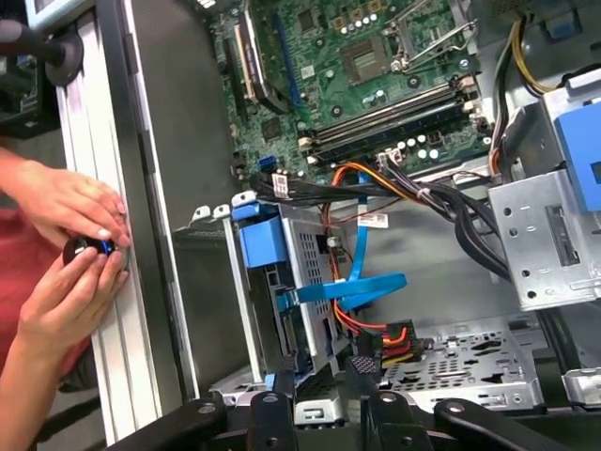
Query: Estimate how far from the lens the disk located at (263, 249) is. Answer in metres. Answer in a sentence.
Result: The z-distance from the camera to the disk located at (263, 249) is 0.233 metres.
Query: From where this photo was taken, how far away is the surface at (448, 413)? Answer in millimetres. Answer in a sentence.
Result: Relative to the camera, the surface at (448, 413) sits at a depth of 104 millimetres.
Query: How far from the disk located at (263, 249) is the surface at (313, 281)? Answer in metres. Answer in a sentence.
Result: The real-world distance between the surface at (313, 281) and the disk located at (263, 249) is approximately 0.047 metres.
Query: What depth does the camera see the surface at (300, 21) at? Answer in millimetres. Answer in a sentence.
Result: Seen from the camera, the surface at (300, 21) lies at a depth of 383 millimetres.
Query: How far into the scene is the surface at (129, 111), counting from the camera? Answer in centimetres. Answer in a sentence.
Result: Measured from the camera, the surface at (129, 111) is 25.9 centimetres away.
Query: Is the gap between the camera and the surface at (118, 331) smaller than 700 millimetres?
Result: Yes.
